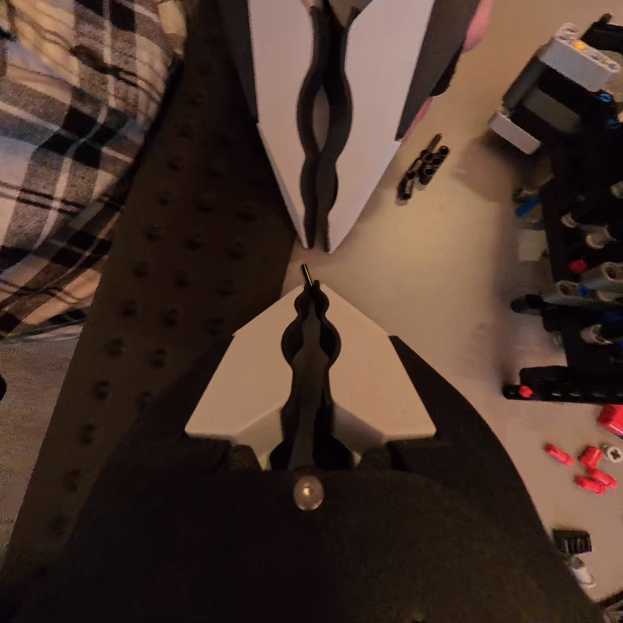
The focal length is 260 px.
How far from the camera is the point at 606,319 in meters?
0.11

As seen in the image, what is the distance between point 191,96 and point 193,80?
11 millimetres

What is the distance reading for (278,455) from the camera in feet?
0.42

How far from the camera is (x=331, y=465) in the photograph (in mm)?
137

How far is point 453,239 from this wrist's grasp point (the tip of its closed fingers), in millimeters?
88

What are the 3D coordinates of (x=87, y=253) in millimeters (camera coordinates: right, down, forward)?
(-140, -36, 163)

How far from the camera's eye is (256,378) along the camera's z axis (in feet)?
0.26

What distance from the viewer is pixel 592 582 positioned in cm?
11.9

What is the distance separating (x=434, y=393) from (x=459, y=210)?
130 mm

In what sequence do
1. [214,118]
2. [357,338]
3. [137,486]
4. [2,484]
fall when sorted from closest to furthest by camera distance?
[137,486] < [357,338] < [214,118] < [2,484]

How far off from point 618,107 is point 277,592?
21.3 cm

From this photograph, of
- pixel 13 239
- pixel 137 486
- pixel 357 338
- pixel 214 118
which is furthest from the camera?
pixel 214 118

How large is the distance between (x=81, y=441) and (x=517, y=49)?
1.131 ft

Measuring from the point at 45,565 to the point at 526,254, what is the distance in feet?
0.95

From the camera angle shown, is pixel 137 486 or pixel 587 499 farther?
pixel 587 499

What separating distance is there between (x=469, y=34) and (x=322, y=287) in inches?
4.67

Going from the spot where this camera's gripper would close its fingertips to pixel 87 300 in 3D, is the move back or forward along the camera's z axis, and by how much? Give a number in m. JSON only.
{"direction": "forward", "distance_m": 0.036}

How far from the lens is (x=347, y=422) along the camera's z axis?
0.07 m

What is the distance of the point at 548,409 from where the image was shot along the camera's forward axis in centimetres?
13.7

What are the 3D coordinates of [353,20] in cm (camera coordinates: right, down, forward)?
(1.4, -9.8, 8.8)

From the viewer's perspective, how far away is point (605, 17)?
119 mm

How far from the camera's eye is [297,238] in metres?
0.16

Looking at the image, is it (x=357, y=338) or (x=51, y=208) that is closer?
(x=357, y=338)

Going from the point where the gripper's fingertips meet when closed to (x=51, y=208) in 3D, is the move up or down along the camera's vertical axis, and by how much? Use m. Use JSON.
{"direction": "up", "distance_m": 0.034}

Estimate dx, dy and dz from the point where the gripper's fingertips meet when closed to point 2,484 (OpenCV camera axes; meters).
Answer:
(-0.975, 0.560, 0.672)

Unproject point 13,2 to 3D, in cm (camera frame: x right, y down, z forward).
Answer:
(-10.5, -10.9, 9.2)

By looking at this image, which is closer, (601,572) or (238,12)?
(238,12)
